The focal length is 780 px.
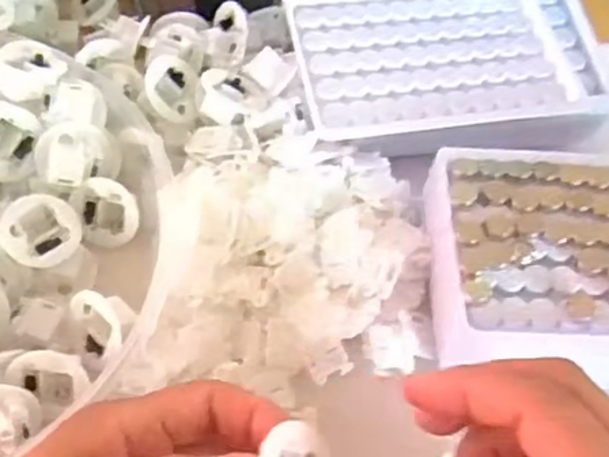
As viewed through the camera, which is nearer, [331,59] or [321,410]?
[321,410]

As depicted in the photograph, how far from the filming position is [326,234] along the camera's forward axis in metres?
0.344

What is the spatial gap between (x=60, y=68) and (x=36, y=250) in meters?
0.087

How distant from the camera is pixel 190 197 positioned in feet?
1.078

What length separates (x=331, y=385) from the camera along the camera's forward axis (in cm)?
32.4

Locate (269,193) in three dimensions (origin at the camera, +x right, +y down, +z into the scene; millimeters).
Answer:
(-15, -15, 340)

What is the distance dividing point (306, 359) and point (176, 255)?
70 mm

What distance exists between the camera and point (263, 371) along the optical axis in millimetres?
320

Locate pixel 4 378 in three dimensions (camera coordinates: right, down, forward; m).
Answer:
(-0.116, 0.058, 0.292)

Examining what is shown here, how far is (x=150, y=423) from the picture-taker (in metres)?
0.254

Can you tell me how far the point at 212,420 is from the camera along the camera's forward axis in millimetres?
261

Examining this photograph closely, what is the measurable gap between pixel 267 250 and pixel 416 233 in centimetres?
6.8

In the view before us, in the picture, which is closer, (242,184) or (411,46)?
(242,184)

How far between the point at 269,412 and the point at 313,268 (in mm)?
91

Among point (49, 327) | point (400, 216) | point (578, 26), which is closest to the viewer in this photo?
point (49, 327)

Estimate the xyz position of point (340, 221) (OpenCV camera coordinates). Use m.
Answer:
(0.016, -0.003, 0.344)

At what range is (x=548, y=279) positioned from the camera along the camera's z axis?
0.322 meters

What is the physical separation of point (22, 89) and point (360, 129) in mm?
153

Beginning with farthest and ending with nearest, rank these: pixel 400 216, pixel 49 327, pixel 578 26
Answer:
pixel 578 26 → pixel 400 216 → pixel 49 327

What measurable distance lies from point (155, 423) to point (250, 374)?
0.071 meters

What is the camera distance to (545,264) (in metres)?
0.325

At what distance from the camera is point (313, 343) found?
0.325 m

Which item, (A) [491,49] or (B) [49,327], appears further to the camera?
(A) [491,49]
